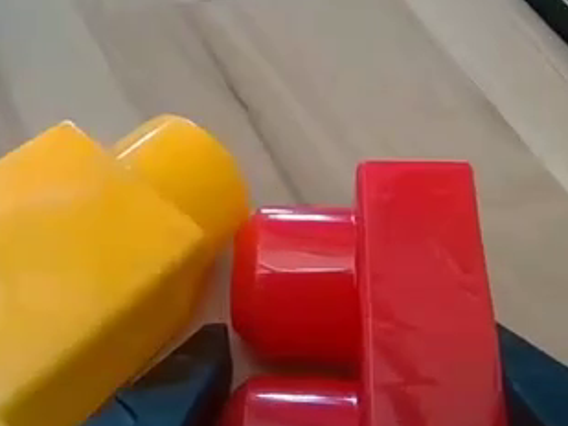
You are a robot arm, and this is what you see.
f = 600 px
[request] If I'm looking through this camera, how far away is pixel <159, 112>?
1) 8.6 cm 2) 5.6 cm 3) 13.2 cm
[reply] 3
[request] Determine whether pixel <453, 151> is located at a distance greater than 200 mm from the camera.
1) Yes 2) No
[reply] 2
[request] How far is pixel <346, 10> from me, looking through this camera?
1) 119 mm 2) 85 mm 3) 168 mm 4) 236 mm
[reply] 3
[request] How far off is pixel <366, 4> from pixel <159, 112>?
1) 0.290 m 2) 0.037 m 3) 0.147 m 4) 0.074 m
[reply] 4
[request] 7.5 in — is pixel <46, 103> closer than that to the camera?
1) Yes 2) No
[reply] 1
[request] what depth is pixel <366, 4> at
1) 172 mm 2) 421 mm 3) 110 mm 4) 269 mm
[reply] 1
